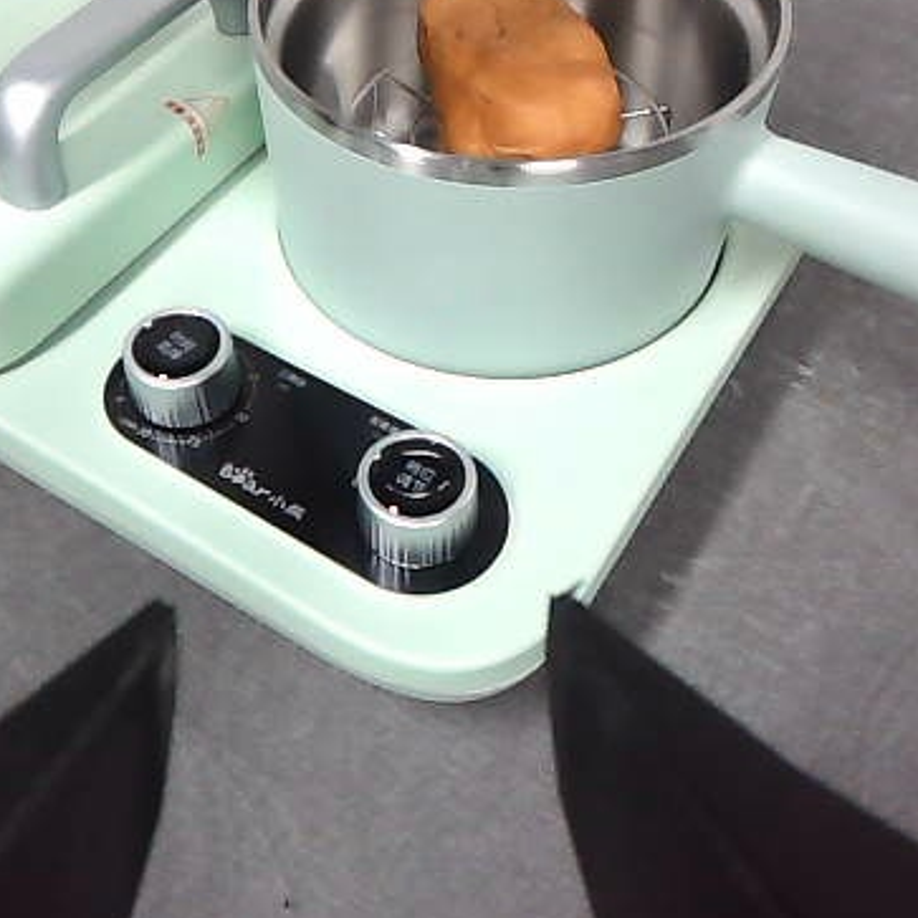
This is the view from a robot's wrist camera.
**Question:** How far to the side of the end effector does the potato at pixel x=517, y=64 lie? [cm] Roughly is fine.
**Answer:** 5 cm right

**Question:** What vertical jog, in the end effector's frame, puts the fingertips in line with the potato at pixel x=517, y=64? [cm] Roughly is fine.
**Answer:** 3 cm up

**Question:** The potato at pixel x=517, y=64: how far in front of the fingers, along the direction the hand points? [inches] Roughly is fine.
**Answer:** 9 in

